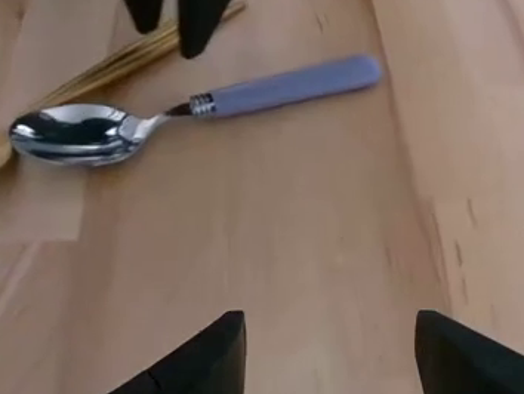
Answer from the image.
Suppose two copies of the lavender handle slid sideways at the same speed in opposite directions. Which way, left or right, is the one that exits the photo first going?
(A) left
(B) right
(B)
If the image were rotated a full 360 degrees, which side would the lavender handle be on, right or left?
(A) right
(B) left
(A)
